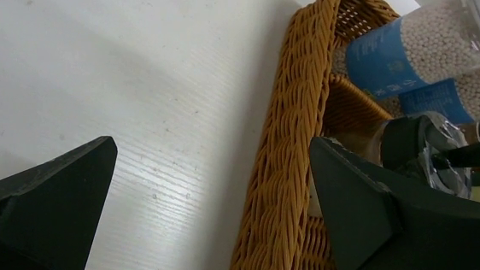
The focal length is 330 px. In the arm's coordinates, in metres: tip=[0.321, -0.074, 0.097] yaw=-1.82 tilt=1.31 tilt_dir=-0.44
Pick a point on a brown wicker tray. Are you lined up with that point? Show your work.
Brown wicker tray: at (282, 245)
Spot straight below the gripper: (140, 172)
Offset right in the image ≈ 0.065 m
Offset up in the image ≈ -0.043 m
Image right, in the arm's axes = (cos(yaw), sin(yaw)) = (cos(-1.82), sin(-1.82)) = (-0.247, -0.969)
Image up, in the arm's axes = (-sin(yaw), cos(yaw)) = (0.969, -0.247)
Move = offset right · image right + offset up · image up = 0.065 · (-0.247, -0.969) + (-0.043) · (0.969, -0.247) = (-0.058, -0.052) m
Goal = tip + move = (0.321, -0.074) + (-0.058, -0.052) = (0.263, -0.126) m
Length of the move = √((-0.058)² + (-0.052)²) = 0.078 m
Lined up (within 0.02 m)? 0.078 ≥ 0.02, so no
